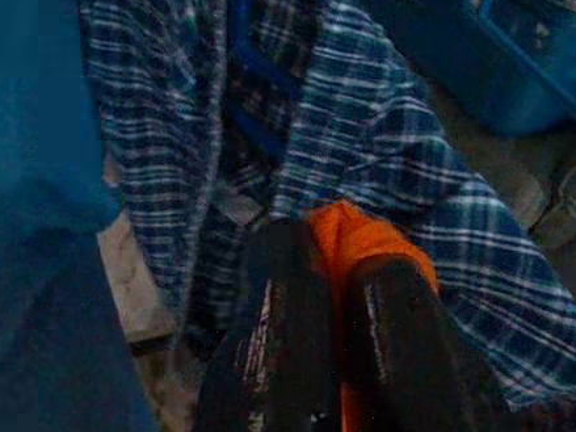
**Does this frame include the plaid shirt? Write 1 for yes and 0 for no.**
1

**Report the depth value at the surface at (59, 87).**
Roughly 10.1 in

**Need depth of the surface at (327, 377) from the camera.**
Roughly 2.5 in

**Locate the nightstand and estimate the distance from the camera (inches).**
I don't see the nightstand anywhere in the frame.

